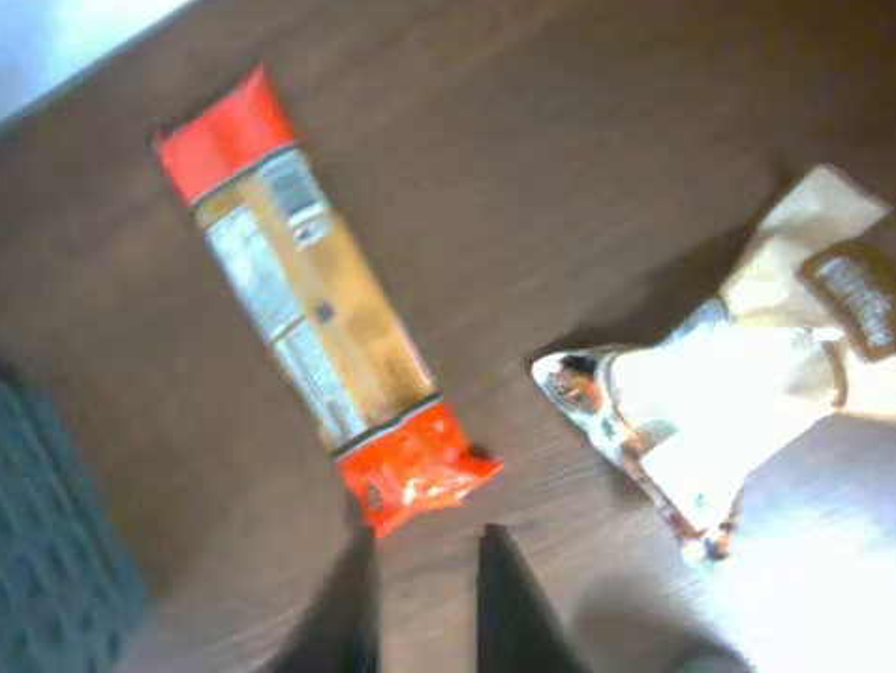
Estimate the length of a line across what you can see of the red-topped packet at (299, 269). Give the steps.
Real span ≈ 28.9 cm
Edge pixels: (204, 111), (442, 507)
Span in the image = √((442 - 204)² + (507 - 111)²) = 462 px
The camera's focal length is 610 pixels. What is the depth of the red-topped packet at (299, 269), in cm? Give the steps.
Distance from the camera = focal length · real span / span in the image = 610 · 28.9 / 462 = 38.2 cm
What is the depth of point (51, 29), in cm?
38.5
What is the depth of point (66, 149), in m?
0.426
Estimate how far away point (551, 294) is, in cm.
38.7
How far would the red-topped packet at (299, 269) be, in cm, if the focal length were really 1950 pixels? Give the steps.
Distance from the camera = focal length · real span / span in the image = 1950 · 28.9 / 462 = 122.0 cm
